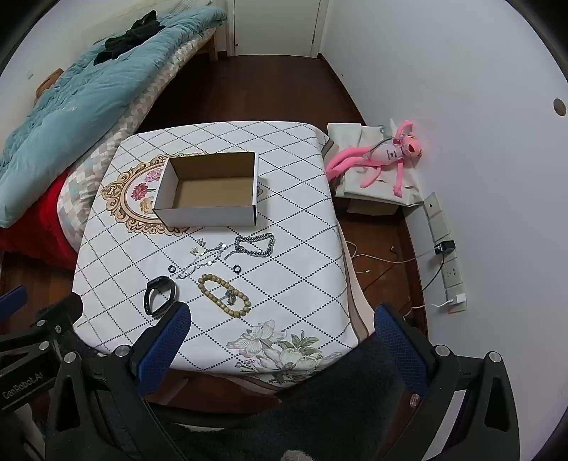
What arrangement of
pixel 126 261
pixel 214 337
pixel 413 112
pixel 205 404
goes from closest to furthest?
1. pixel 214 337
2. pixel 126 261
3. pixel 205 404
4. pixel 413 112

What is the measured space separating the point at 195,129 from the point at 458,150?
0.81 metres

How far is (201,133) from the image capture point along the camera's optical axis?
49.5cm

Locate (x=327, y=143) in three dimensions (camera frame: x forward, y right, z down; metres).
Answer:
(0.589, 0.133, -0.286)

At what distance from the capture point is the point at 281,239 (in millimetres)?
397

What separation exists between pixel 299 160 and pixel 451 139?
561 mm

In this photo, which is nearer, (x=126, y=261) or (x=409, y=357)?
(x=409, y=357)

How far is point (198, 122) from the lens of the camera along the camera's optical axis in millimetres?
1147

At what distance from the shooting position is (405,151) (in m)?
0.70

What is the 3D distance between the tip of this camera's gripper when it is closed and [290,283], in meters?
0.24

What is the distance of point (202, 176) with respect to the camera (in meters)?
0.43

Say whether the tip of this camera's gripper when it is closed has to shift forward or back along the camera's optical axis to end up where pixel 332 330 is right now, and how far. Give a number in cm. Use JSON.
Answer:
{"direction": "forward", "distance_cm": 20.8}

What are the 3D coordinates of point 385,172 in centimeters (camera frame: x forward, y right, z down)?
(83.2, 44.2, -29.7)

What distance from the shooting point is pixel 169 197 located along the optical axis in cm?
38.8

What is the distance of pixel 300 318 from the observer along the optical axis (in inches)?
13.61

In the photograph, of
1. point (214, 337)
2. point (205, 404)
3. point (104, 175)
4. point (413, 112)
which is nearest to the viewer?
point (214, 337)

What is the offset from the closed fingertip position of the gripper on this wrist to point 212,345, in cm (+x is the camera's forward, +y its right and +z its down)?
(18.7, -11.4, 13.4)

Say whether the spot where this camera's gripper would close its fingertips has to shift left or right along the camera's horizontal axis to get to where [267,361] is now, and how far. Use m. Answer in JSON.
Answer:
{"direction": "left", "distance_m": 0.024}

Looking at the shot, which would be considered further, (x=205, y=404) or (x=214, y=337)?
(x=205, y=404)

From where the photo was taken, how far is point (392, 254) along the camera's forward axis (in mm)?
890

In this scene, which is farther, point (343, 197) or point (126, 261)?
point (343, 197)

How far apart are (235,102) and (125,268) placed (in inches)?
52.81

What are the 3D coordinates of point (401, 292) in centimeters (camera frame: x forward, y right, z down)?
(82.8, 51.4, 22.1)

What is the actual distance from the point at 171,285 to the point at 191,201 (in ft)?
0.57

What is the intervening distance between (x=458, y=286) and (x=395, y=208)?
43.1 cm

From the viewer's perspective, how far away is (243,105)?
4.065 ft

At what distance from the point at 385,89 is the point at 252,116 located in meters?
0.80
